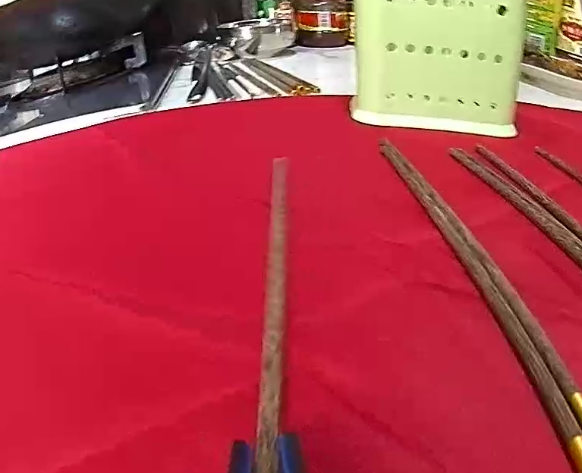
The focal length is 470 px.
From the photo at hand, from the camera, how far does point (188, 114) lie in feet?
1.363

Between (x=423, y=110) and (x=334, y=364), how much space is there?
0.273 metres

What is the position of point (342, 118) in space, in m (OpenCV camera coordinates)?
(0.044, -0.101, 0.386)

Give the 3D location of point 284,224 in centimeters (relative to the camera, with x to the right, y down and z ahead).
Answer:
(-0.3, -0.6, 23.4)

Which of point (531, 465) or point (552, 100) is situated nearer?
point (531, 465)

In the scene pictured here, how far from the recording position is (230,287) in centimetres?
19.5

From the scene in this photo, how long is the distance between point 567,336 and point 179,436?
15.5cm

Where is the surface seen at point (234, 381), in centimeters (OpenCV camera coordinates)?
(-1.9, 4.8, 15.1)

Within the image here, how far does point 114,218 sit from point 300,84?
0.315m

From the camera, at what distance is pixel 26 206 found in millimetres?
284

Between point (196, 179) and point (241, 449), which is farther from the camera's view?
point (196, 179)

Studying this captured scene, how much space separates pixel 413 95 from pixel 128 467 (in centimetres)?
33.5

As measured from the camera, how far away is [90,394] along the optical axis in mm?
147

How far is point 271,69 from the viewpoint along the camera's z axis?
1.932 feet

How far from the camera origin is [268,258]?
0.689 feet

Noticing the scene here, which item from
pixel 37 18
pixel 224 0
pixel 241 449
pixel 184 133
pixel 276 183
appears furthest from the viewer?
pixel 224 0

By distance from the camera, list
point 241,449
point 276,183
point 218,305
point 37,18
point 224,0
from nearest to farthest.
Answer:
point 241,449 → point 218,305 → point 276,183 → point 37,18 → point 224,0

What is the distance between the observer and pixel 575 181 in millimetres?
295

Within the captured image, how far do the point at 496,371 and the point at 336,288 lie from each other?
74 mm

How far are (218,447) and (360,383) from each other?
0.168ft

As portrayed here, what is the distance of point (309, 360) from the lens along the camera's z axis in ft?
0.519

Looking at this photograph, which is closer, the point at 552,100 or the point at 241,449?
the point at 241,449

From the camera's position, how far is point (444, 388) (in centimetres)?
14.6
